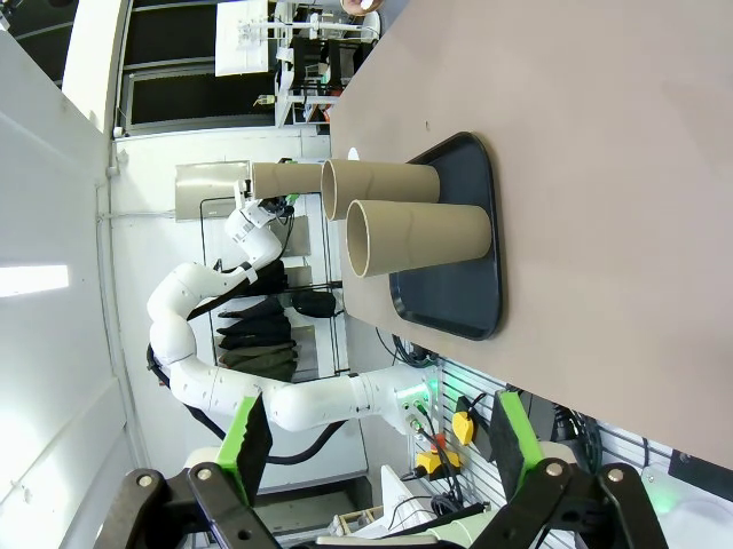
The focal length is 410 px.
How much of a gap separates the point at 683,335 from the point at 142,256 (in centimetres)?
424.3

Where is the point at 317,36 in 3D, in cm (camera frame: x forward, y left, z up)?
(283.8, 39.6, 195.7)

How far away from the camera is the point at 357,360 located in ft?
13.539

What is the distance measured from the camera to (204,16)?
3641 mm

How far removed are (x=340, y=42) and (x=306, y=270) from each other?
226.4 cm

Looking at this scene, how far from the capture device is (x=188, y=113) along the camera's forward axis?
379.4 cm

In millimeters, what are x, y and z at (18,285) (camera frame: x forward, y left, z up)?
(1880, 2109, 5)

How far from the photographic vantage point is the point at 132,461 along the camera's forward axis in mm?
3355

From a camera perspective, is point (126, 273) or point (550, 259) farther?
point (126, 273)

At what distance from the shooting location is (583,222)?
0.340 metres

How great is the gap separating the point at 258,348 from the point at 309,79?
2465 millimetres

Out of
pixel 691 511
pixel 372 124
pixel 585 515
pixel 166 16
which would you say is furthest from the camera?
pixel 166 16

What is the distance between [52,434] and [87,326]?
112.2cm

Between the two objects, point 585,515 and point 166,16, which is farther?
point 166,16

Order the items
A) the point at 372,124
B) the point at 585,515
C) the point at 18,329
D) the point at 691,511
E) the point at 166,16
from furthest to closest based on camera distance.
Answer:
the point at 166,16, the point at 18,329, the point at 372,124, the point at 691,511, the point at 585,515

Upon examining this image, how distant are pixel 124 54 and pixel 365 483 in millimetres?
5569

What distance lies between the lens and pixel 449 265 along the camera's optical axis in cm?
58.5

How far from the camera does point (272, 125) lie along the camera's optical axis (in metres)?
4.088

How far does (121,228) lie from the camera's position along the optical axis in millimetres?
3602

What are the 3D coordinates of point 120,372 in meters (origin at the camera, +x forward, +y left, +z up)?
(3.476, 2.389, -0.832)

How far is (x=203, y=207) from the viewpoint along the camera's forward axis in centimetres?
388.4

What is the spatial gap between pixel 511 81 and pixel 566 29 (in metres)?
0.100

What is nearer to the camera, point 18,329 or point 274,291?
point 18,329
